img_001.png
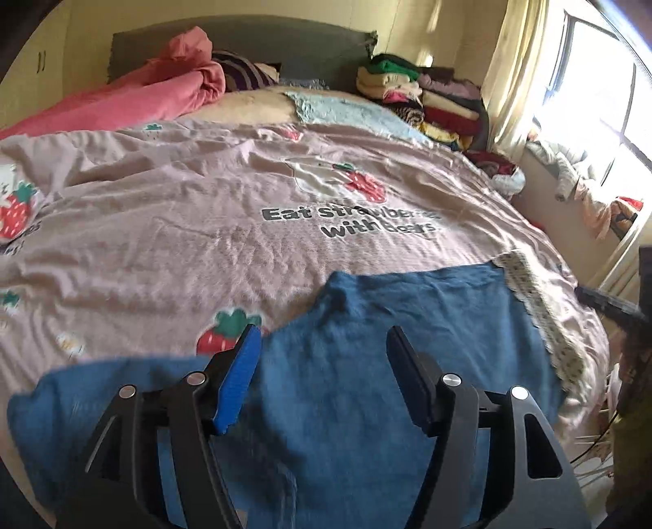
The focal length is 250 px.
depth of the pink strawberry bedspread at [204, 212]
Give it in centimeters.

~24.1 cm

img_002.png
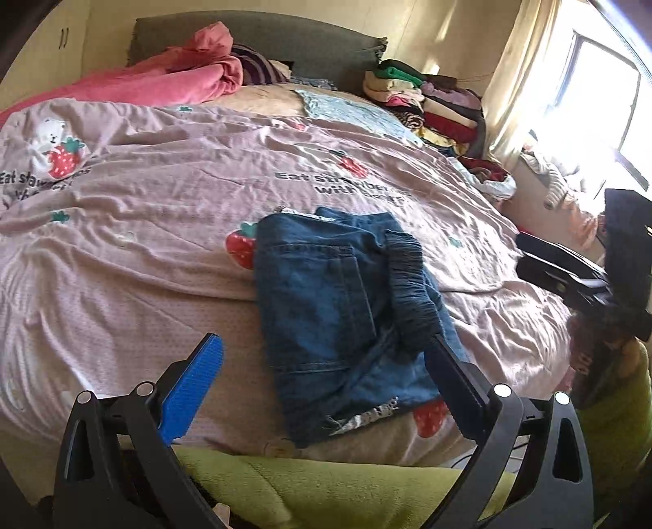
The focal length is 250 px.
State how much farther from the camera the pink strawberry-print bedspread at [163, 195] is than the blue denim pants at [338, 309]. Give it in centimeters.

~8.9 cm

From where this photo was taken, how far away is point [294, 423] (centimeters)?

~13.8 cm

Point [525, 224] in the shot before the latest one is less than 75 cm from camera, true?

yes

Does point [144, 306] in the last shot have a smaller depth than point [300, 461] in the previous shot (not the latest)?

no

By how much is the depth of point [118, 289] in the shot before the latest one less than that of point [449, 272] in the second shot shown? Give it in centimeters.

14.5 cm

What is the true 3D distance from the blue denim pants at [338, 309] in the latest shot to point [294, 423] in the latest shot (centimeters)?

~8.7 cm

